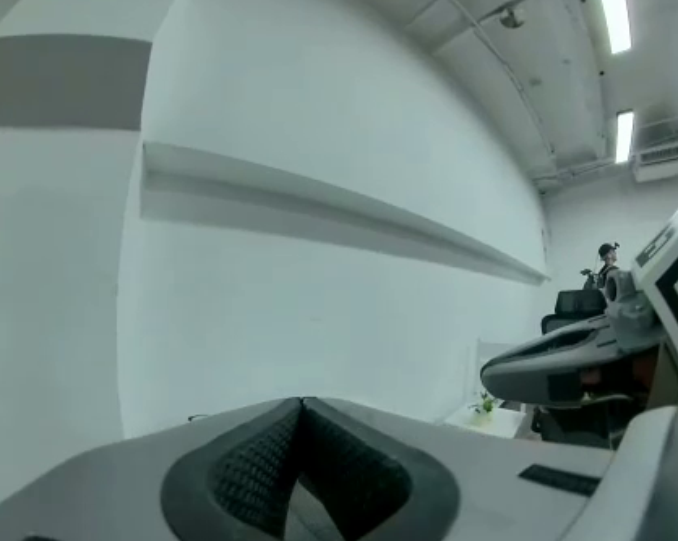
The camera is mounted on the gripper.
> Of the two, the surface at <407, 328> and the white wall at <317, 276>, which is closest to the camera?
the white wall at <317, 276>
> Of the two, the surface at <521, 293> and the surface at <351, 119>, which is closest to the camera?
the surface at <351, 119>
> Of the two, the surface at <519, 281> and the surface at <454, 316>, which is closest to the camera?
the surface at <454, 316>
